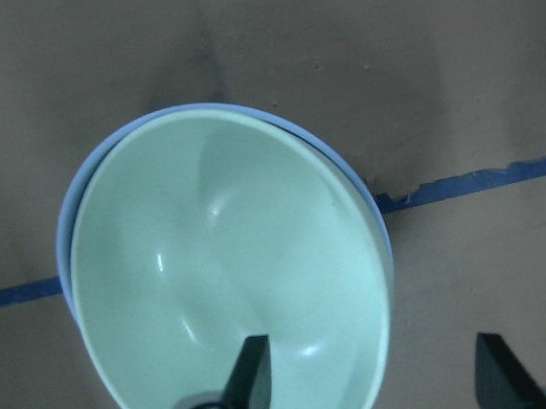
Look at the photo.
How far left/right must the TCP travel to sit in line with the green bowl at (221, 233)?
6.6 centimeters left

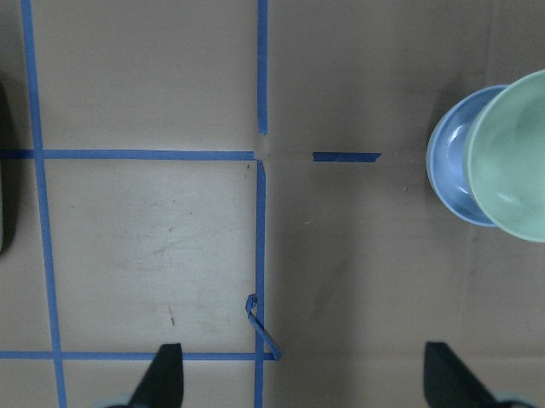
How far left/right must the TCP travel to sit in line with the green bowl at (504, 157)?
19.8 centimeters right

